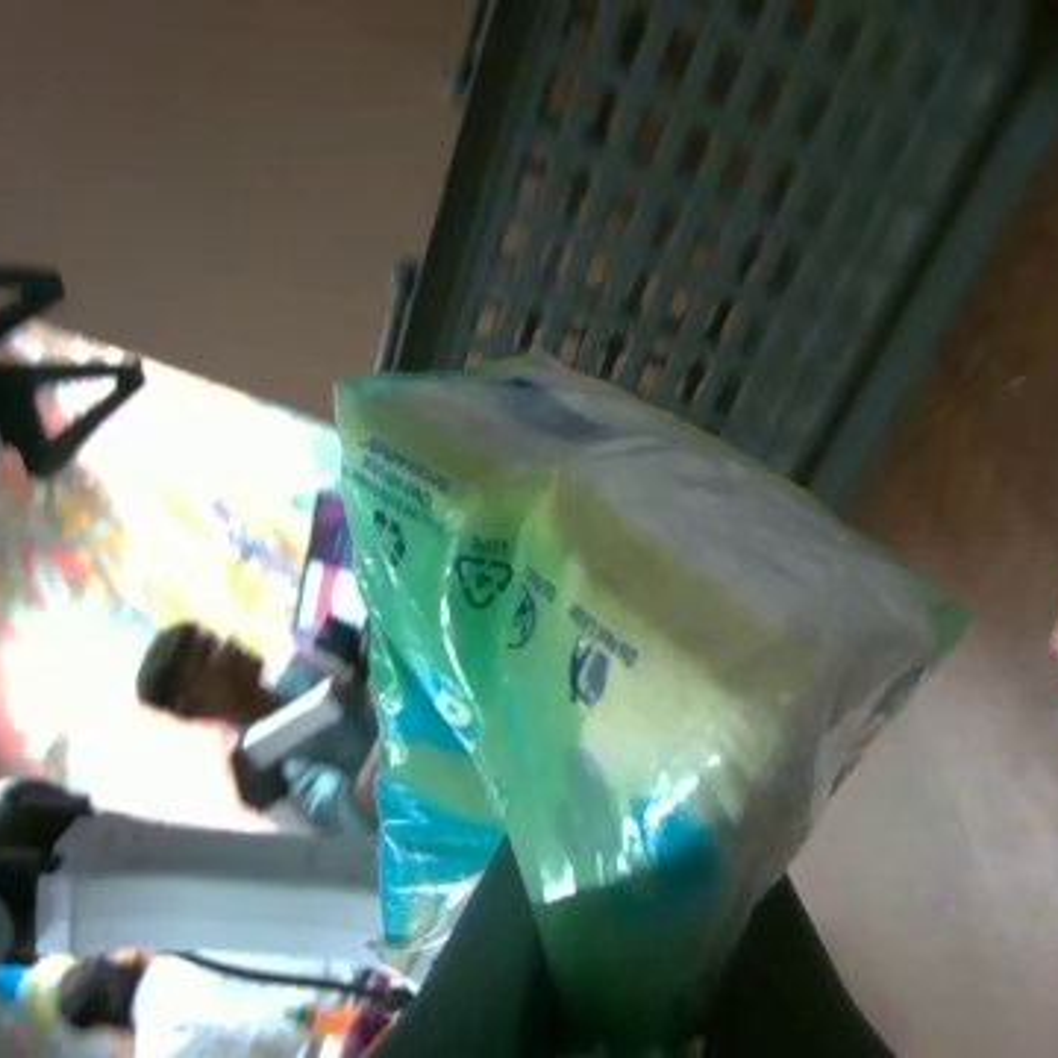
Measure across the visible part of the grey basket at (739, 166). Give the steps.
Physical size ~ 27.4 cm
Edge pixels: (466, 111), (978, 267)
Apparent size = sqrt((978 - 466)**2 + (267 - 111)**2) = 535 px
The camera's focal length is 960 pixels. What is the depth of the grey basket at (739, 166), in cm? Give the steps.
Distance = focal length * physical size / apparent size = 960 * 27.4 / 535 = 49.2 cm
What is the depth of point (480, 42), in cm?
41.3
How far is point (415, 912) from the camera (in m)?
0.12
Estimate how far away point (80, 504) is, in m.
3.26
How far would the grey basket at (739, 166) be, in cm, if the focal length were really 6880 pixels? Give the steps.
Distance = focal length * physical size / apparent size = 6880 * 27.4 / 535 = 352.4 cm
